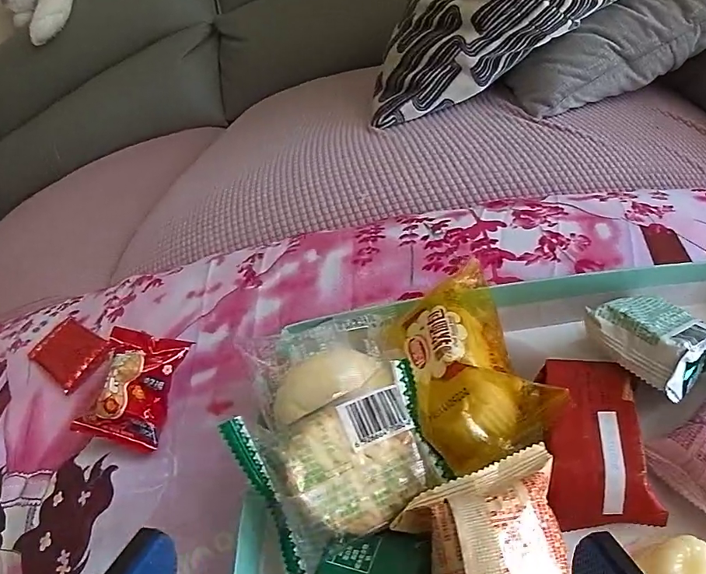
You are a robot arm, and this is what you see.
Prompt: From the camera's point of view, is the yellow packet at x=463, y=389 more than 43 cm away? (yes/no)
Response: No.

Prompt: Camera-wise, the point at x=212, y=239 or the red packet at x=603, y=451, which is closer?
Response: The red packet at x=603, y=451.

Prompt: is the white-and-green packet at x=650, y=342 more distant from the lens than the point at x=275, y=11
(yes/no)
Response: No.

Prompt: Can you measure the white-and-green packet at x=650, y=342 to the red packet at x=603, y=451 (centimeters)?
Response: 5.2 cm.

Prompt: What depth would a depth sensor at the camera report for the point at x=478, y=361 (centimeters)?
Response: 19.6 cm.

